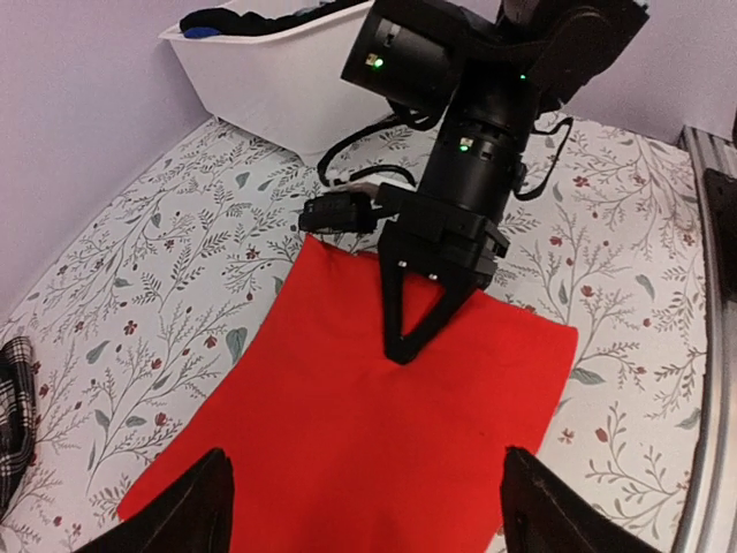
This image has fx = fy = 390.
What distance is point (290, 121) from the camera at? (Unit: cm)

37.9 cm

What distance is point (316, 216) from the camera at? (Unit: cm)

27.3 cm

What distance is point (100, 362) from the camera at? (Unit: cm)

31.0 cm

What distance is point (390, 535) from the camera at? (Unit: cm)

18.9 cm

